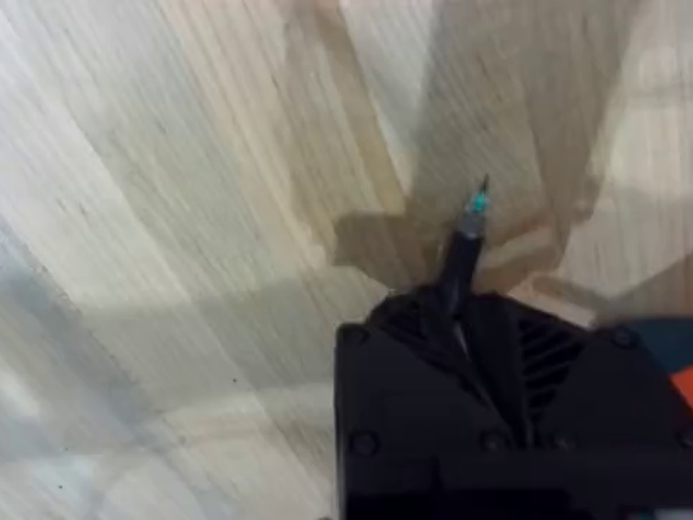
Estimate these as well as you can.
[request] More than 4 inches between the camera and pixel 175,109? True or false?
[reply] true
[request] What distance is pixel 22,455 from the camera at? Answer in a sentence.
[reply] Pixel 22,455 has a depth from the camera of 10.1 inches.
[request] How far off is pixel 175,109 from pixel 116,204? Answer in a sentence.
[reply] The 3D distance between pixel 116,204 and pixel 175,109 comes to 1.7 inches.
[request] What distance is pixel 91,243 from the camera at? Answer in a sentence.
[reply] From the viewpoint of this photo, pixel 91,243 is 7.5 inches away.
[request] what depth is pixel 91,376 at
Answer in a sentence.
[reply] The photo places pixel 91,376 at a depth of 9.0 inches.
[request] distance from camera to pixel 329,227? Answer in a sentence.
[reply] The estimated depth of pixel 329,227 from the camera is 7.5 inches.
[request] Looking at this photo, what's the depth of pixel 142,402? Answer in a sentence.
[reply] Along the camera's viewing axis, pixel 142,402 is 9.4 inches out.
